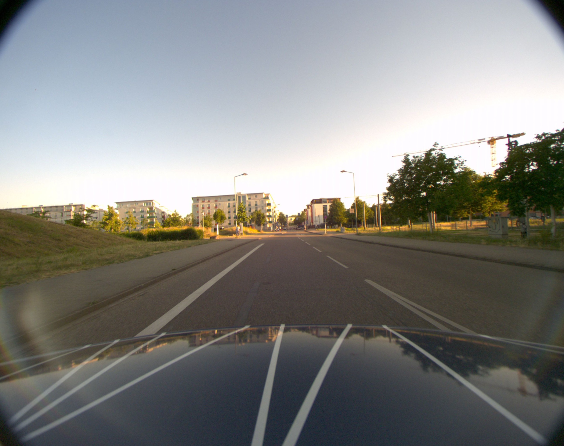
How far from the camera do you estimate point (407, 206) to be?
57.9 feet

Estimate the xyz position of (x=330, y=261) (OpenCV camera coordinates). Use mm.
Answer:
(2199, 1667, 9157)

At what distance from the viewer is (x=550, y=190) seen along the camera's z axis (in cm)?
959

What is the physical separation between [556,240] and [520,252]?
332 centimetres

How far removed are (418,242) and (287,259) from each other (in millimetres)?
10789

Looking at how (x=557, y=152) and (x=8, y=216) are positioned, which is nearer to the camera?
(x=557, y=152)

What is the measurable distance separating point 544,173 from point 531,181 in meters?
0.49

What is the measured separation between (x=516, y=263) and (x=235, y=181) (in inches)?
1007

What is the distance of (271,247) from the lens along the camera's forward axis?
49.7 ft

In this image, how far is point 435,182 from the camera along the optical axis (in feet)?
52.1

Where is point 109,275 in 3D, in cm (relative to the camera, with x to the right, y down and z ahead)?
(-610, 175, 697)

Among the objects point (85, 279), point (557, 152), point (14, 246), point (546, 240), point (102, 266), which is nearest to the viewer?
point (85, 279)

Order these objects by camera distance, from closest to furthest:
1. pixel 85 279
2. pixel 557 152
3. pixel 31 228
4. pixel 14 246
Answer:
1. pixel 85 279
2. pixel 557 152
3. pixel 14 246
4. pixel 31 228

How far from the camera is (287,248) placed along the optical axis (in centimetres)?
1500

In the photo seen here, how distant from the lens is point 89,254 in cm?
1208

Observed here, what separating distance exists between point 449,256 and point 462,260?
70 cm

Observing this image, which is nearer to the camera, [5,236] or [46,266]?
[46,266]

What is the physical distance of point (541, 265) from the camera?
6.82 m

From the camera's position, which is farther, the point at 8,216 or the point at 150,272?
the point at 8,216

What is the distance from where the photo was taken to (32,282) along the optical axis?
20.0 feet

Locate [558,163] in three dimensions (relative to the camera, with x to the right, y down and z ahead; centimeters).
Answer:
(1309, -292, 942)

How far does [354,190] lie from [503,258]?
754 inches

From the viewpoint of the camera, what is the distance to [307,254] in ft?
37.3
